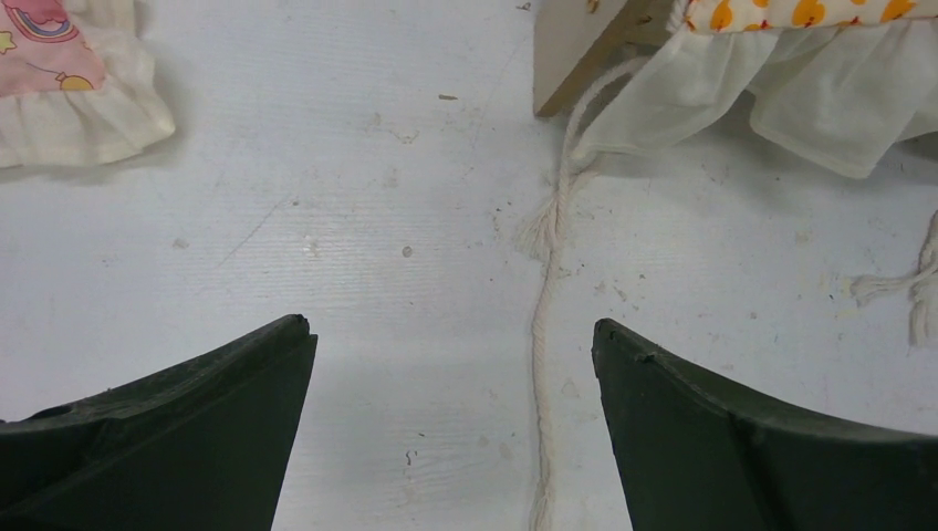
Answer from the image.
Q1. depth of the cream ruffle at pixel 89,127
A1. Approx. 26.2 cm

Q2. Does the cream ruffle at pixel 89,127 lie on the left-hand or right-hand side of the gripper?
A2. Left

